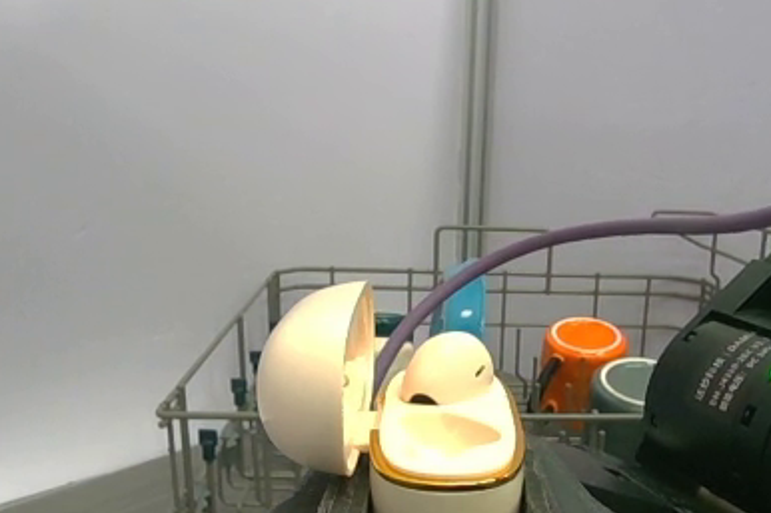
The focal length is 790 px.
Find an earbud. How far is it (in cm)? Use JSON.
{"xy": [450, 368], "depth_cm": 11.8}
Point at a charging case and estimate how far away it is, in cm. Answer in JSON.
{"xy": [446, 464], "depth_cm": 10.7}
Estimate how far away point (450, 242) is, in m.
1.05
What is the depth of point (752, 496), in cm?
20.9
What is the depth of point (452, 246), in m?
1.06
